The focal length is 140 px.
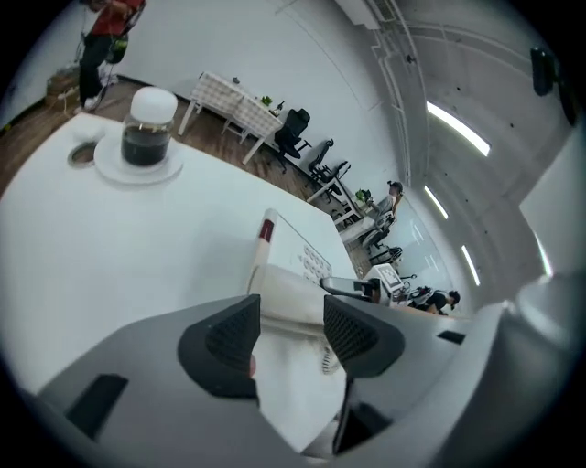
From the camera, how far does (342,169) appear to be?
3.651 meters

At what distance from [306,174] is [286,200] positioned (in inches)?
136.23

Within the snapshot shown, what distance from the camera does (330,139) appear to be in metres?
2.853

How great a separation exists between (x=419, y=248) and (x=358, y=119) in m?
4.332

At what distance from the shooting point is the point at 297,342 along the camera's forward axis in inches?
8.04

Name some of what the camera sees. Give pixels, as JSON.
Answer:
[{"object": "telephone", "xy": [288, 271]}]

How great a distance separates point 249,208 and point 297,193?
236.0 cm

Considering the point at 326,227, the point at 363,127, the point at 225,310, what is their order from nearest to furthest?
1. the point at 225,310
2. the point at 326,227
3. the point at 363,127

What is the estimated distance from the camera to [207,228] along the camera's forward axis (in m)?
0.194

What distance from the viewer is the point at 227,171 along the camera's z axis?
11.26 inches

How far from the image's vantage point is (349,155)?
3.338 metres

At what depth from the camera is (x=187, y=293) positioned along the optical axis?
0.134 meters

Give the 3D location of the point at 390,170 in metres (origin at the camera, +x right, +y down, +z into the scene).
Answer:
(3.461, -2.205, 4.075)

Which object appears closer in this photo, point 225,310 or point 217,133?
point 225,310

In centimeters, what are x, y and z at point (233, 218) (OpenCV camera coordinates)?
(-11.0, -2.4, 24.0)

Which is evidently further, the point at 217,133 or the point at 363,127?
the point at 363,127

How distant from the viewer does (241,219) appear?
0.255 meters

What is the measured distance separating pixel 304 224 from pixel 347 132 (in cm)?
356.1
